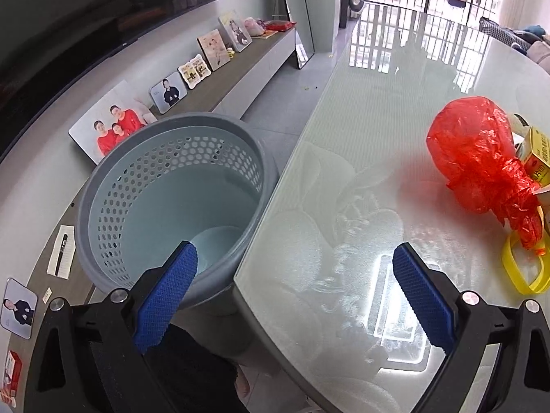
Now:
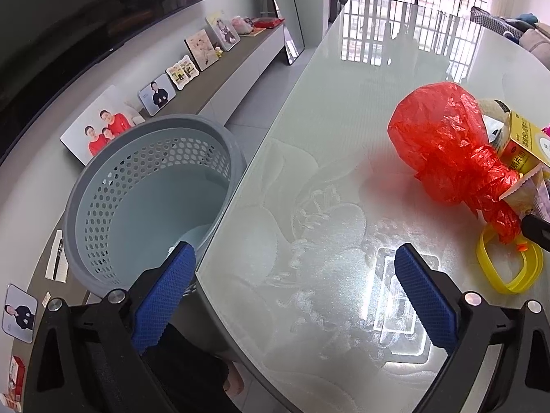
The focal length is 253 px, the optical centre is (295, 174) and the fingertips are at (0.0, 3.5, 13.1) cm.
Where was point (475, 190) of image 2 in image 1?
[505, 199]
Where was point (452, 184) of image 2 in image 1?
[482, 194]
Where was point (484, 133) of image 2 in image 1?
[512, 147]
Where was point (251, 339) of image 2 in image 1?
[296, 345]
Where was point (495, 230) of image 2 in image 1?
[519, 236]
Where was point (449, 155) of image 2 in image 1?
[484, 166]
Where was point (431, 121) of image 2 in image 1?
[469, 134]
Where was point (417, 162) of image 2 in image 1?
[453, 172]
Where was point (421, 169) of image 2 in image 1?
[456, 179]
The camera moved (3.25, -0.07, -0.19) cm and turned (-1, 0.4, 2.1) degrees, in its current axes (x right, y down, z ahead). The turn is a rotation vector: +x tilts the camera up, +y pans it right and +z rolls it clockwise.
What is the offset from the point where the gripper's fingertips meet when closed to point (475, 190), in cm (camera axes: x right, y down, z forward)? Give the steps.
Same point in image 1: (505, 199)
Lens distortion: too large to triangulate
Estimated depth ≈ 15.4 cm
Right of the camera ≈ 13.5 cm
Down from the camera ≈ 1.2 cm
From the fingertips = (right, down, depth) − fingertips = (13.5, 1.2, 15.4) − (0.0, 3.5, 13.1) = (13.5, -2.3, 2.3) cm
Would the fingertips close on that exact spot? no
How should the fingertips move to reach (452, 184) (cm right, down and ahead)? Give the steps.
Same point in image 1: (482, 194)
Lens distortion: too large to triangulate
Estimated depth ≈ 16.3 cm
Right of the camera ≈ 11.7 cm
Down from the camera ≈ 0.8 cm
From the fingertips = (right, down, depth) − fingertips = (11.7, 0.8, 16.3) − (0.0, 3.5, 13.1) = (11.7, -2.7, 3.2) cm
Would the fingertips close on that exact spot? no
